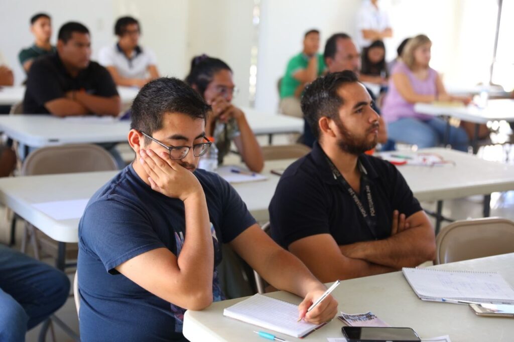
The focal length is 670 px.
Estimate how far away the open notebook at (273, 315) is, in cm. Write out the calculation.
Edge pixels: (236, 303), (318, 328)
True size ≈ 20.2 cm
Size in the image = sqrt((318 - 236)^2 + (328 - 303)^2) = 86 px
Depth = focal length * true size / size in the image = 670 * 20.2 / 86 = 157.4 cm
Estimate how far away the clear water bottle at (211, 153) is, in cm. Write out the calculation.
Edge pixels: (213, 137), (204, 169)
True size ≈ 15.2 cm
Size in the image = sqrt((213 - 204)^2 + (169 - 137)^2) = 33 px
Depth = focal length * true size / size in the image = 670 * 15.2 / 33 = 308.6 cm
